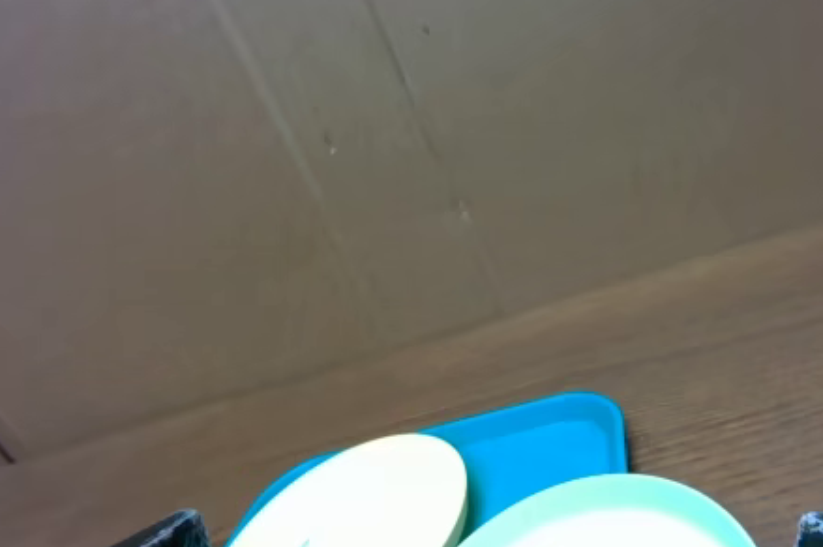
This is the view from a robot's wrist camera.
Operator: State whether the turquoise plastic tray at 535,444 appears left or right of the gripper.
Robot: Right.
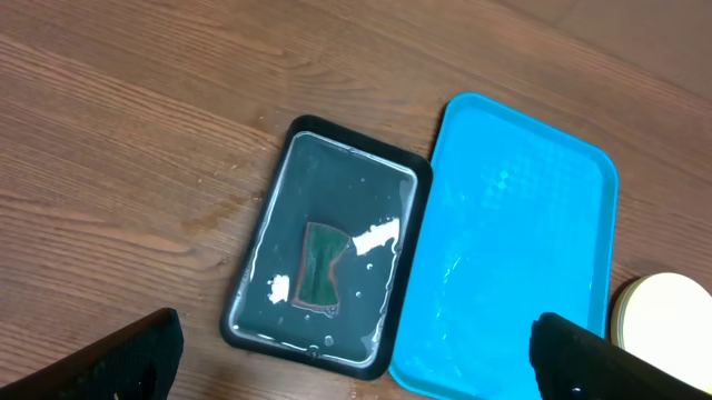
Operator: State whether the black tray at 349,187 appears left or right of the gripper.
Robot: Left.
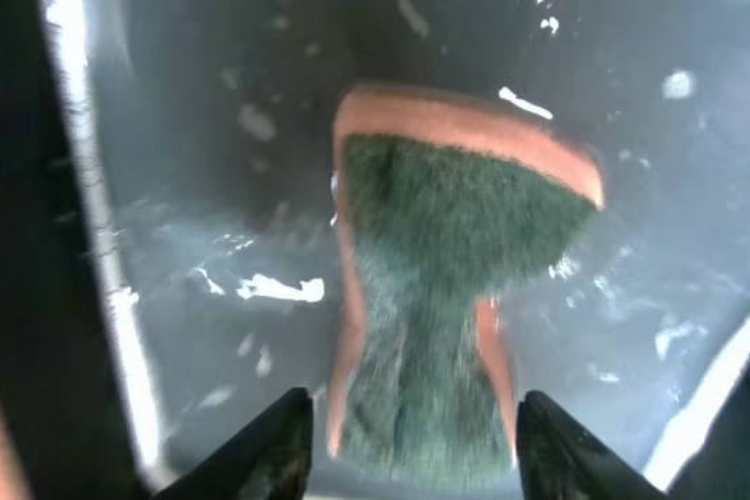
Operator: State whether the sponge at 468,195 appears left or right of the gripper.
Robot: Right.
